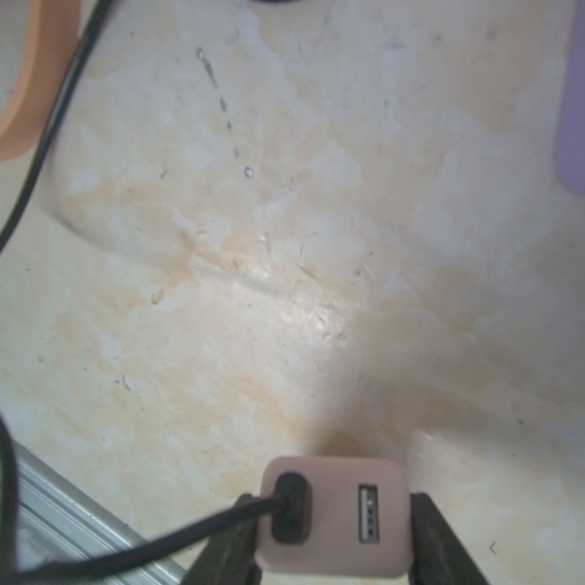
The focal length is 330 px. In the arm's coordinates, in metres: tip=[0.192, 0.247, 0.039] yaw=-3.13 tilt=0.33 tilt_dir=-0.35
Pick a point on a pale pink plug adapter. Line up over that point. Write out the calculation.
Pale pink plug adapter: pixel (359, 535)
Going straight down, the gripper lands at: (335, 494)
Offset right in the image ≈ 0.010 m
Offset up in the image ≈ 0.004 m
Image right, in the arm's axes = (cos(yaw), sin(yaw)) = (cos(-3.13), sin(-3.13)) = (-1.000, -0.012)
Image up, in the arm's axes = (-sin(yaw), cos(yaw)) = (0.012, -1.000)
Move = offset right × image right + offset up × image up = 0.010 × (-1.000, -0.012) + 0.004 × (0.012, -1.000) = (-0.010, -0.004) m
Goal = tip + move = (0.192, 0.247) + (-0.010, -0.004) = (0.182, 0.243) m
Length of the move = √((-0.010)² + (-0.004)²) = 0.011 m
Lined up before moving (within 0.02 m)? 0.011 < 0.02, so yes
